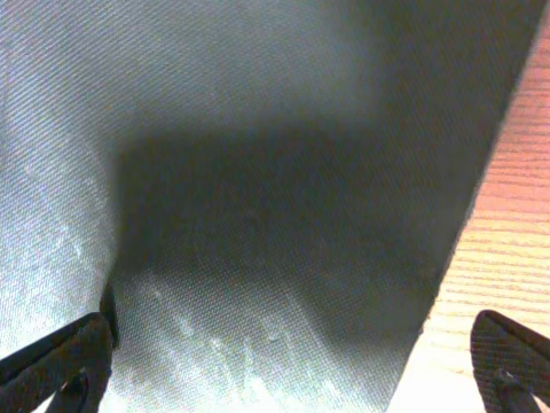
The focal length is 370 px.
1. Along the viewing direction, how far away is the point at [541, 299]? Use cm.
I'd say 17 cm.
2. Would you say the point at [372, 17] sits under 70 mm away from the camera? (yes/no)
no
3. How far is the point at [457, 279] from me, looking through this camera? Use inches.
Around 7 in.
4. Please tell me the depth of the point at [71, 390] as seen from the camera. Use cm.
Looks like 9 cm.
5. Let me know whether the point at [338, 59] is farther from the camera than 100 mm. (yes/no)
yes
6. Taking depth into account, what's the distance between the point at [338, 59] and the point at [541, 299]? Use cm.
approx 15 cm
